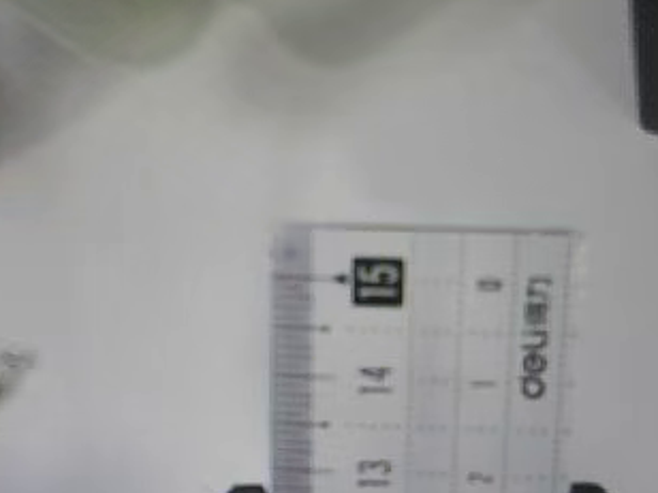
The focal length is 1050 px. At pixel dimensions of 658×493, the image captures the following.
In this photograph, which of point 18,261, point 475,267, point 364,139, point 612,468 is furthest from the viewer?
point 18,261

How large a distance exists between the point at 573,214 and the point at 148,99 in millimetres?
135

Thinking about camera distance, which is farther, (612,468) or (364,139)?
(364,139)

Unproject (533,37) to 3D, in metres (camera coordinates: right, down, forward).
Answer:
(0.057, -0.059, 0.293)

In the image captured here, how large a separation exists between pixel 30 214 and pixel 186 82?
0.064 m

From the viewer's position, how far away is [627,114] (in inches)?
11.13

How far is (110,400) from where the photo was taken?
32.0cm

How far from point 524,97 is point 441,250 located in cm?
18.8

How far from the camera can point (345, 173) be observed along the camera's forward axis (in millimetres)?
306

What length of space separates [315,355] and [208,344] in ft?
0.652

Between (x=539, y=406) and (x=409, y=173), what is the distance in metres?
0.189

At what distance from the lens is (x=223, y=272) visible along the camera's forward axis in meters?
0.314

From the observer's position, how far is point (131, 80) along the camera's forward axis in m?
0.331

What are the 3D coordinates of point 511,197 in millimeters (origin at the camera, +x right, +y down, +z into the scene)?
(51, -14, 290)

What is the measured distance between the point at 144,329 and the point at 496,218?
111 millimetres

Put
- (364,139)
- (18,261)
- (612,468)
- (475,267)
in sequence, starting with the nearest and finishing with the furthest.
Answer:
(475,267)
(612,468)
(364,139)
(18,261)

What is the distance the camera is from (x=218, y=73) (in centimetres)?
32.3

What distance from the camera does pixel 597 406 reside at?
0.901 ft

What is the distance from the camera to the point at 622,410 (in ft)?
0.894

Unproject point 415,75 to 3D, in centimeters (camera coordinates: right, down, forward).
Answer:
(2.5, -4.9, 30.3)

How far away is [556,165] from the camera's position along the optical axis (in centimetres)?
28.7

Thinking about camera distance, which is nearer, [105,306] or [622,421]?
[622,421]

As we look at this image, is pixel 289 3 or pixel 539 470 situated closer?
pixel 539 470
